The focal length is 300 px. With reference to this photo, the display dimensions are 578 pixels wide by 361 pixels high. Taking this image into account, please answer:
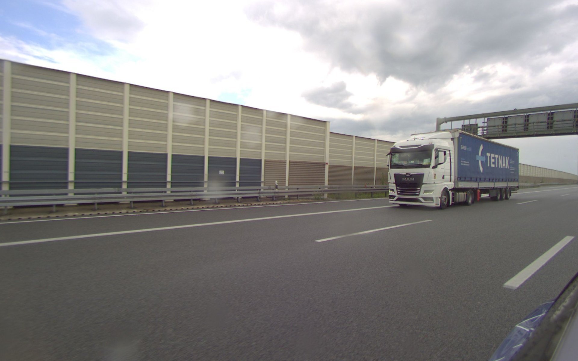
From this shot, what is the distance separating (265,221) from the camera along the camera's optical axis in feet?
32.3

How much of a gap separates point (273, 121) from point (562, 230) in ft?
48.0

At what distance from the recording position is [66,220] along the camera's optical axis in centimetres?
944

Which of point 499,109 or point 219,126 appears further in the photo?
point 499,109

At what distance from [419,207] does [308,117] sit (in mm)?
9836

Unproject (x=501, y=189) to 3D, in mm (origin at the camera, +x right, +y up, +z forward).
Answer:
(15210, -842, 21049)

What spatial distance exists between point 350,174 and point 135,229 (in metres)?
24.6

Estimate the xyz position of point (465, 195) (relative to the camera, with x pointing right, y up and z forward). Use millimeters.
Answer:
(10046, -979, 16609)

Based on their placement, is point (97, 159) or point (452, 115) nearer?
point (97, 159)

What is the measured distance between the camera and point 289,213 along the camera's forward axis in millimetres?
11811

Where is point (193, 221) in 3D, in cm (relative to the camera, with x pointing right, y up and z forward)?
(-291, -138, 951)

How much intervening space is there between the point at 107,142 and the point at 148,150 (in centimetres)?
178

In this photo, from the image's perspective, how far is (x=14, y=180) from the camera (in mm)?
11350

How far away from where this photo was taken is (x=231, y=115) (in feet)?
56.7

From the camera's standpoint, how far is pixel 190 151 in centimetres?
1579

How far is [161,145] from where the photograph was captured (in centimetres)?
1484

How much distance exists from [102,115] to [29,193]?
13.4 ft

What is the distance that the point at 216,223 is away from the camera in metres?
9.24

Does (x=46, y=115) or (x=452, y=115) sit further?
(x=452, y=115)

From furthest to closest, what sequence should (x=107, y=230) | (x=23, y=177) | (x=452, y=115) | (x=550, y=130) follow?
(x=452, y=115) > (x=550, y=130) > (x=23, y=177) > (x=107, y=230)

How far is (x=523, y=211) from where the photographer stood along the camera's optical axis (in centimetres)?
1355

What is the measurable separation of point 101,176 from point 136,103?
3.60 meters

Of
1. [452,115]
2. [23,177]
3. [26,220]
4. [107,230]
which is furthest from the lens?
[452,115]
